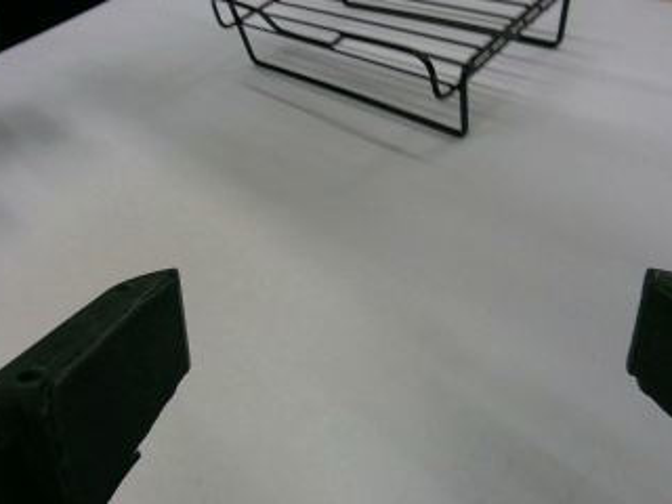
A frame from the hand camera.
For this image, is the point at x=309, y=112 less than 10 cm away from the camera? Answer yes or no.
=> no
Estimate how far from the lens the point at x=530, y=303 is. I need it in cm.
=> approx. 17.6 cm
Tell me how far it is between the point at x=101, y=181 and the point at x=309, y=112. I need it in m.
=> approx. 0.142 m
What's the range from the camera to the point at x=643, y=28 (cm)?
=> approx. 27.9 cm
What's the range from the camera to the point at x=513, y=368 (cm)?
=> approx. 16.1 cm
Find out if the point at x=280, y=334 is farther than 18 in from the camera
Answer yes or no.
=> no
